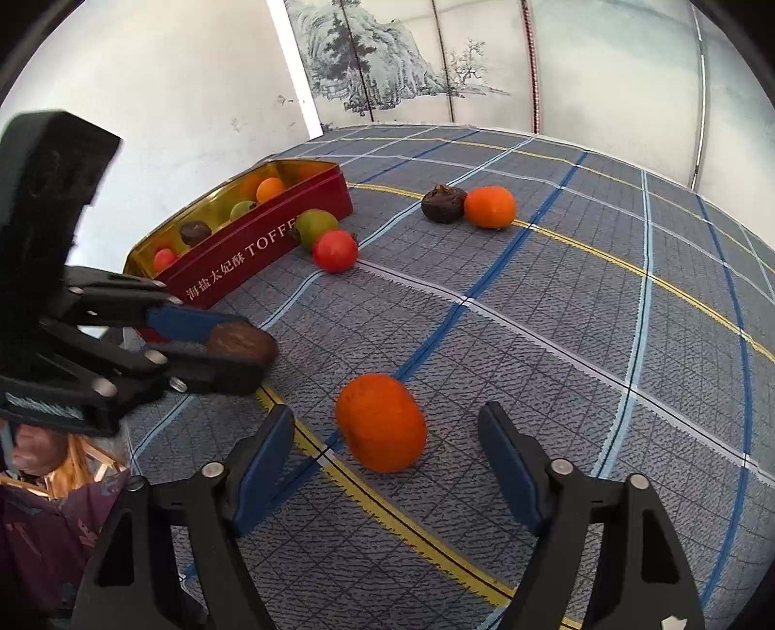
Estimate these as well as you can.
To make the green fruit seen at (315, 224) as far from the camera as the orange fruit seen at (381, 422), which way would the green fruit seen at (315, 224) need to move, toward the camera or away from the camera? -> Toward the camera
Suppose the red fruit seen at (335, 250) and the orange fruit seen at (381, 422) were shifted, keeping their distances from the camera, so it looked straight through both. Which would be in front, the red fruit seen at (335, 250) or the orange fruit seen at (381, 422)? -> The orange fruit
